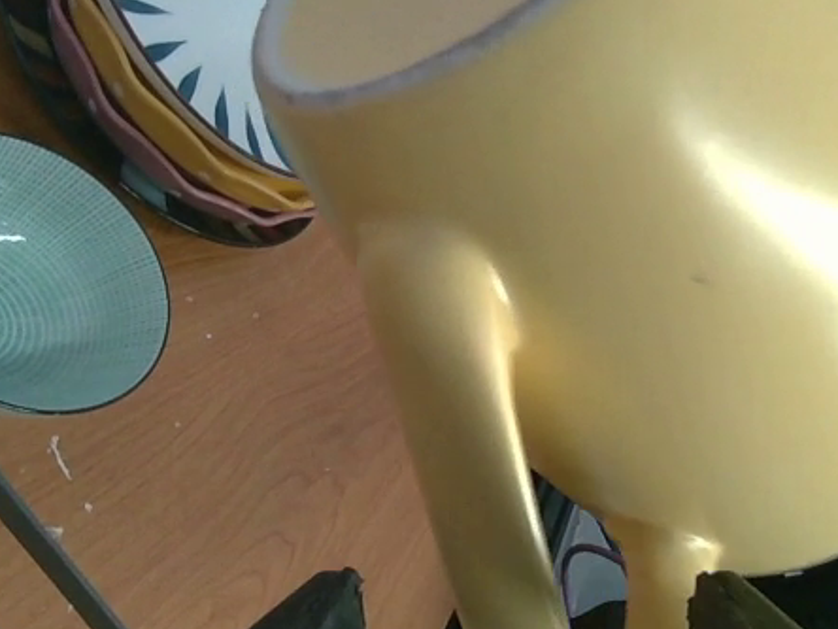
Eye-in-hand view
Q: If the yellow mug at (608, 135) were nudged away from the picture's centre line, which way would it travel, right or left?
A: Right
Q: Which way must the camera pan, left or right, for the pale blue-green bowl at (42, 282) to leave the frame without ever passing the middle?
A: Right
